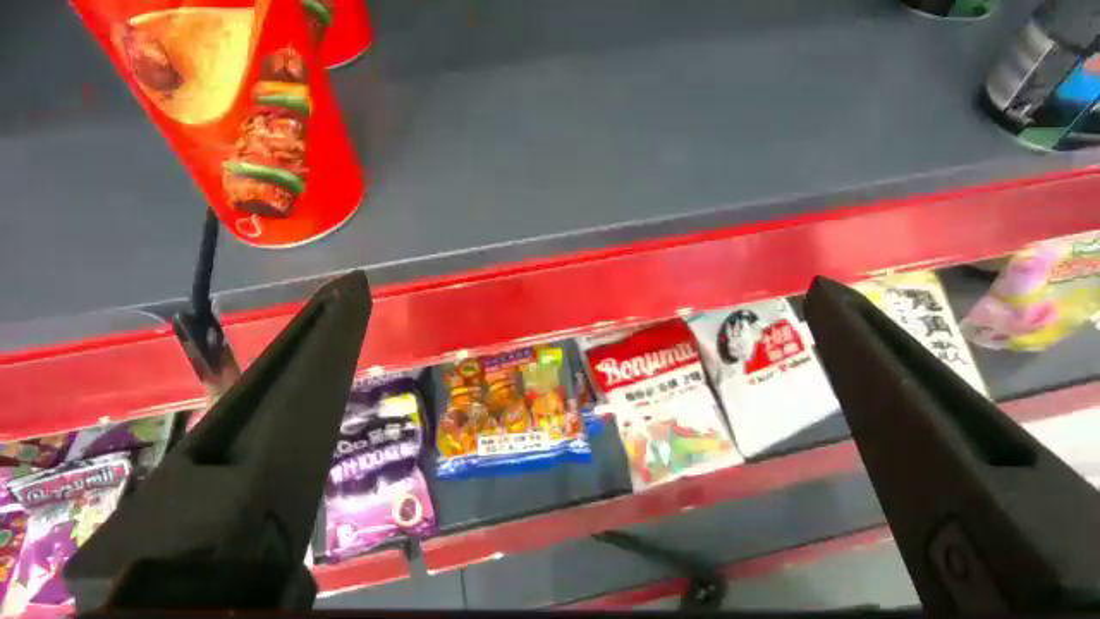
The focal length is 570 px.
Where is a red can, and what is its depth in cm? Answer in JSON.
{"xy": [215, 59], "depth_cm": 17.7}
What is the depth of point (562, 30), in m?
0.340
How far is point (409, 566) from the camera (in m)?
0.571
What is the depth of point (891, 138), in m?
0.279
